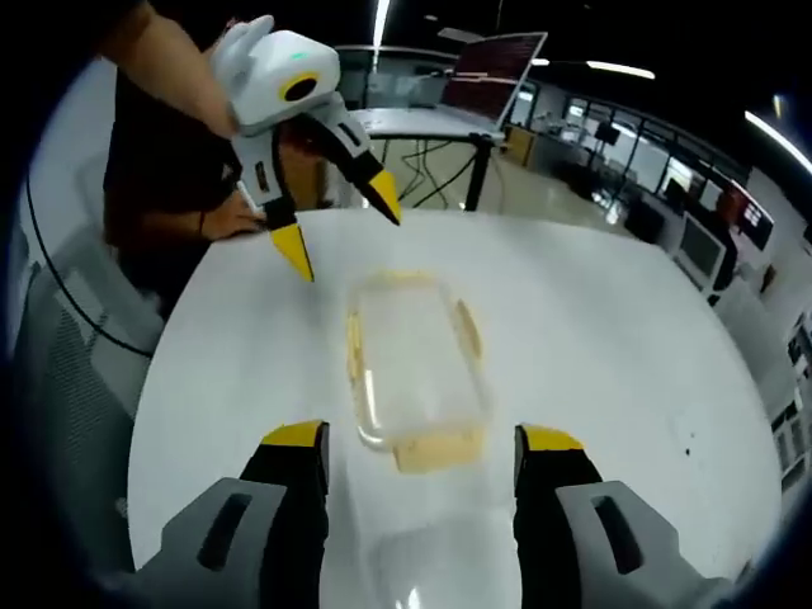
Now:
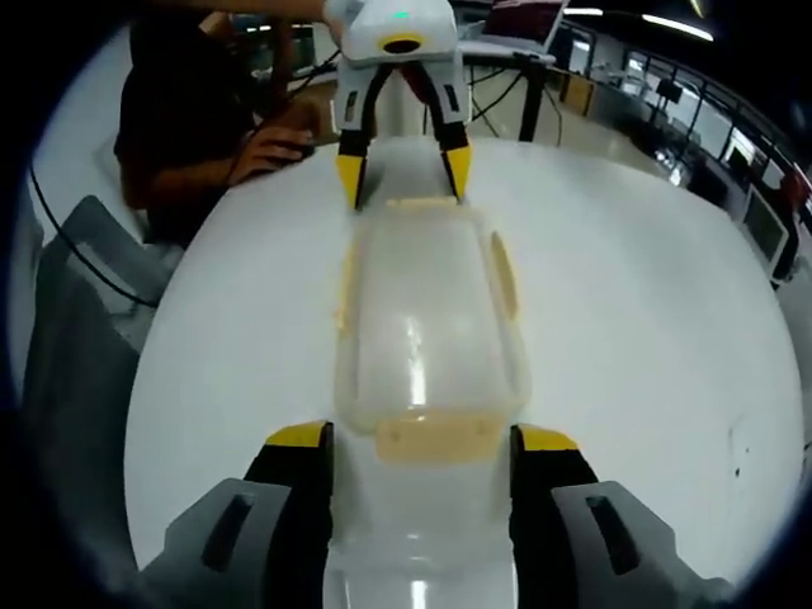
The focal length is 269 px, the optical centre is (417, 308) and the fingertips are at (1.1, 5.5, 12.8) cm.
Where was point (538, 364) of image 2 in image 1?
[500, 390]
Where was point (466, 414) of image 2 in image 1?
[451, 426]
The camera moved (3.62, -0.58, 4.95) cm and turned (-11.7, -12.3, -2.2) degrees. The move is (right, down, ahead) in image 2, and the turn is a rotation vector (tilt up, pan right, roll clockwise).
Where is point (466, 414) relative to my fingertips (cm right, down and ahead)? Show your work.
Same point in image 1: (451, 426)
Lens distortion: too large to triangulate
Depth by eye: about 13.6 cm
Right of the camera: about 2.7 cm
Down from the camera: about 5.7 cm
From the fingertips = (right, down, depth) - fingertips = (2.7, 5.7, 13.6) - (1.1, 5.5, 12.8) = (1.6, 0.2, 0.8) cm
If I closed now, would that point be between the fingertips? maybe
